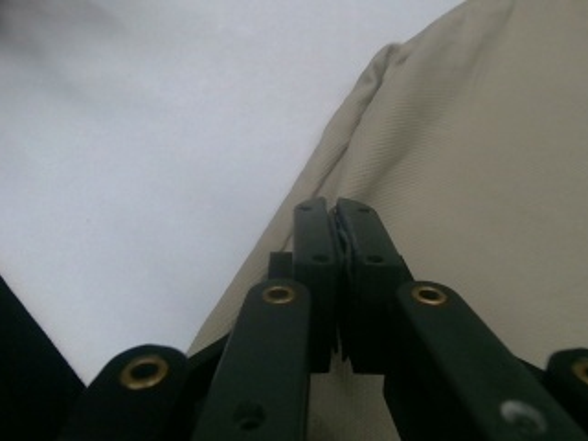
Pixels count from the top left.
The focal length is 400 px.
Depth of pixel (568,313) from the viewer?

Around 9.5 cm.

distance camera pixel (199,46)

Around 19.1 cm.

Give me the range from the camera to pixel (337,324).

Around 8.5 cm.

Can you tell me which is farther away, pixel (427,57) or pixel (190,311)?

Pixel (427,57).

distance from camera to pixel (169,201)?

Around 13.5 cm.

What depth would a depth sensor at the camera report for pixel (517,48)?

Around 17.8 cm.

